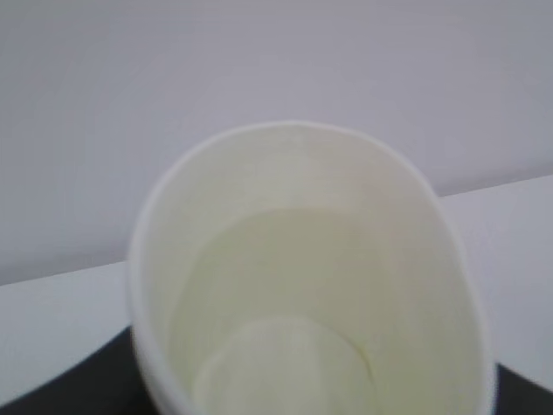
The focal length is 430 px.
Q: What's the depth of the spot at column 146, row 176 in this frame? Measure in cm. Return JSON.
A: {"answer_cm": 33.7}
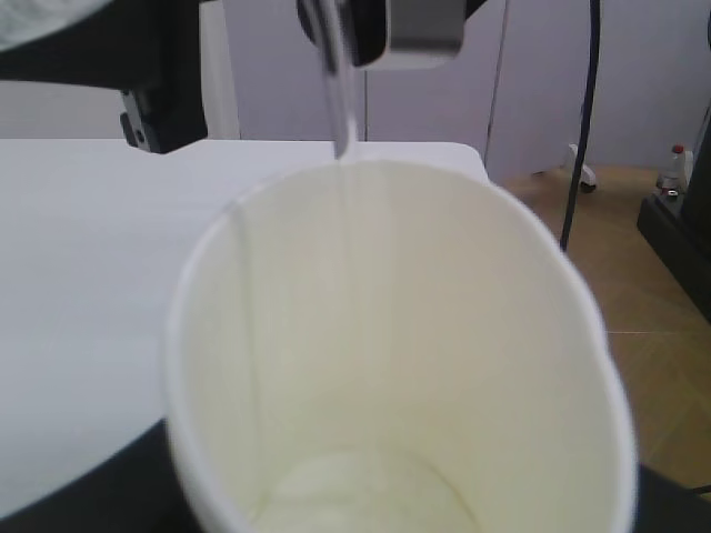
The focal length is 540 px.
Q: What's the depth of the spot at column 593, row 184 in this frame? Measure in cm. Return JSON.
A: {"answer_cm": 235.8}
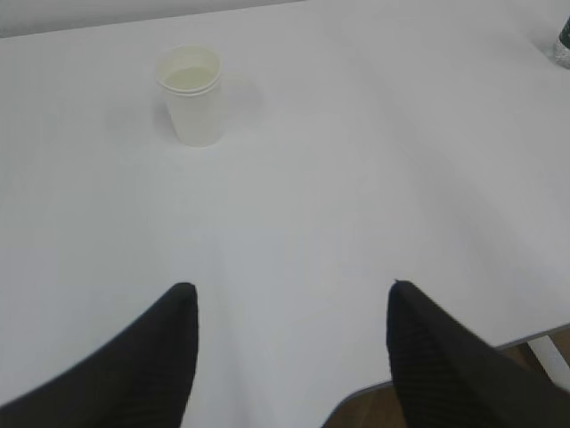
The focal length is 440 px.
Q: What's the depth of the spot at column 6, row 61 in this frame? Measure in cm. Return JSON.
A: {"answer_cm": 57.8}
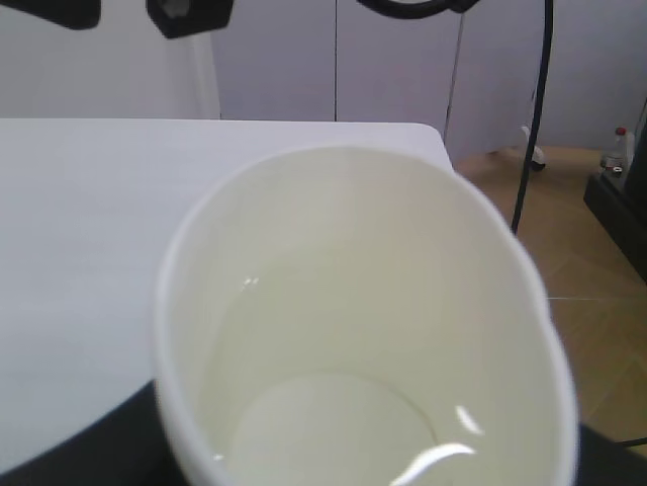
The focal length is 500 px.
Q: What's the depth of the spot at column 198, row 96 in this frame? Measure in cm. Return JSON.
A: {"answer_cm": 167.6}
